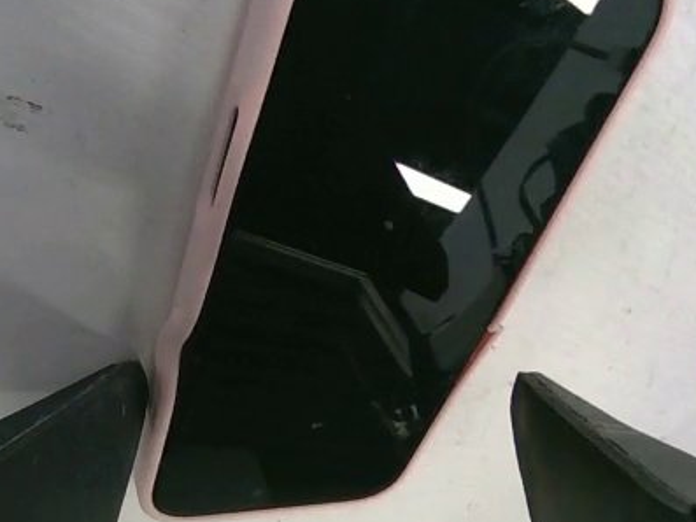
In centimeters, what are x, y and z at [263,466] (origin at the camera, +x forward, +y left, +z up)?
(17.1, 2.1, -5.2)

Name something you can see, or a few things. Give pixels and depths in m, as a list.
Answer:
- pink case [404, 209]: 0.139 m

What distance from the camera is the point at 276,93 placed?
11.7 cm

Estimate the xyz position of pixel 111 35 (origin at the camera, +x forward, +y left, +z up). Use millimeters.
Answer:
(108, 36, 34)

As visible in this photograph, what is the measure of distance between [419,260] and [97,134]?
6.9cm

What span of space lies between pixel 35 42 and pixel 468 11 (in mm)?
70

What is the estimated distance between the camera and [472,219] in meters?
0.148

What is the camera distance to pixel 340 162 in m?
0.128

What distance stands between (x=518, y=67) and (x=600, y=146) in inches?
1.48

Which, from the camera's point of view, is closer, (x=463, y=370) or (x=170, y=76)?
(x=170, y=76)

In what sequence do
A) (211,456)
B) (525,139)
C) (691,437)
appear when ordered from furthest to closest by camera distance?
(691,437) → (211,456) → (525,139)

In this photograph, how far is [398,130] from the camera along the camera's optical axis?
0.128m

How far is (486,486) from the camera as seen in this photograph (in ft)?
0.767

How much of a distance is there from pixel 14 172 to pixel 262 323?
55 millimetres

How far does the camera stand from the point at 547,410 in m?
0.121

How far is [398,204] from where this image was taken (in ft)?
0.454

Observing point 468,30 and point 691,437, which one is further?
point 691,437

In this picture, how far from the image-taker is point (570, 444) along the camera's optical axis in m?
0.108
